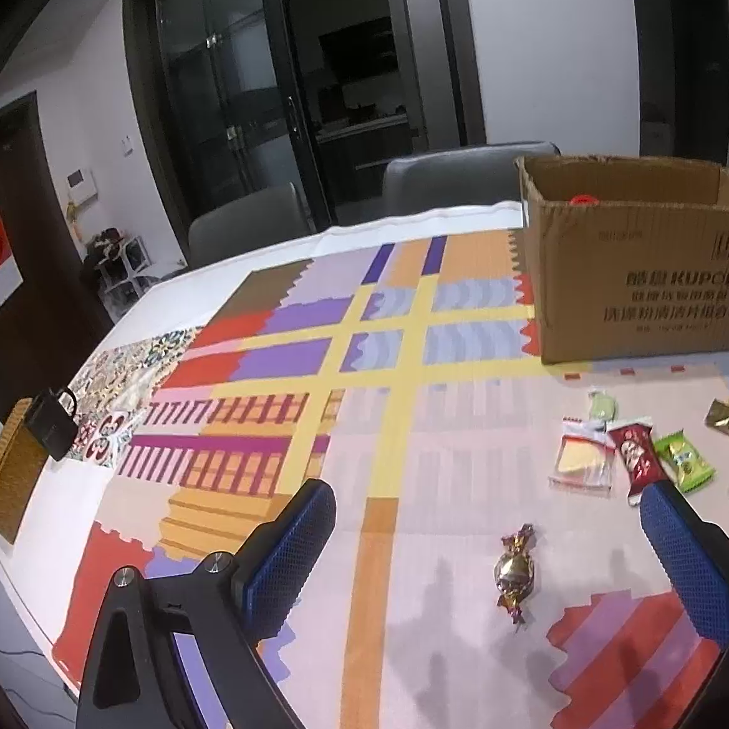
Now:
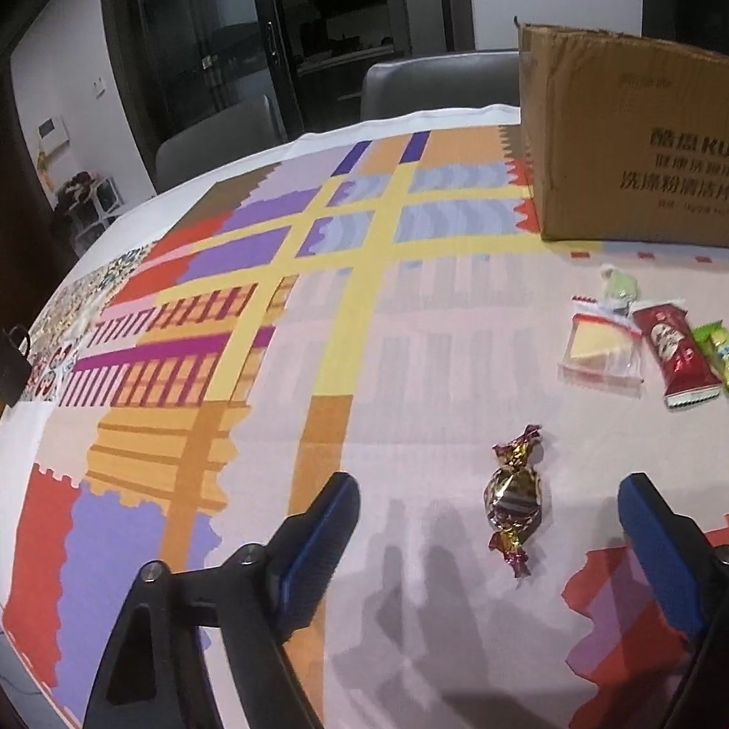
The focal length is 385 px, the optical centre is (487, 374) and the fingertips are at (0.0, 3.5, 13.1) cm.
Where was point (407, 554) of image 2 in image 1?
[439, 610]
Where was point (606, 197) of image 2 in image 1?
[592, 330]
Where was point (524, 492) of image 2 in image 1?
[520, 569]
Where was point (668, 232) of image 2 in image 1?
[647, 348]
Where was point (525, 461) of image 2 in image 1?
[522, 548]
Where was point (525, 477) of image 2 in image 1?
[521, 560]
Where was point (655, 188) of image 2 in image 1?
[633, 318]
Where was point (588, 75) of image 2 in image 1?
[572, 238]
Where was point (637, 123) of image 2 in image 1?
[615, 270]
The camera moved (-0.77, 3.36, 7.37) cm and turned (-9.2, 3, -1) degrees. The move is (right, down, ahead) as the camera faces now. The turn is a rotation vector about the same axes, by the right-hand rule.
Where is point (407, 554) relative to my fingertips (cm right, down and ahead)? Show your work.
Match in image 1: (439, 610)
Lens distortion: too large to triangulate
Depth ≈ 14.2 cm
Right of the camera ≈ -3.3 cm
Down from the camera ≈ 7.3 cm
Offset = (right, down, depth) − fingertips = (-3.3, 7.3, 14.2) − (0.0, 3.5, 13.1) = (-3.3, 3.8, 1.1) cm
Would closing now pinch that exact spot? no
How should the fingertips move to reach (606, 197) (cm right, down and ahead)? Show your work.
Match in image 1: (592, 330)
Lens distortion: too large to triangulate
Depth ≈ 23.0 cm
Right of the camera ≈ 8.0 cm
Down from the camera ≈ -11.9 cm
Offset = (right, down, depth) − fingertips = (8.0, -11.9, 23.0) − (0.0, 3.5, 13.1) = (8.0, -15.4, 9.9) cm
Would closing now pinch that exact spot? no
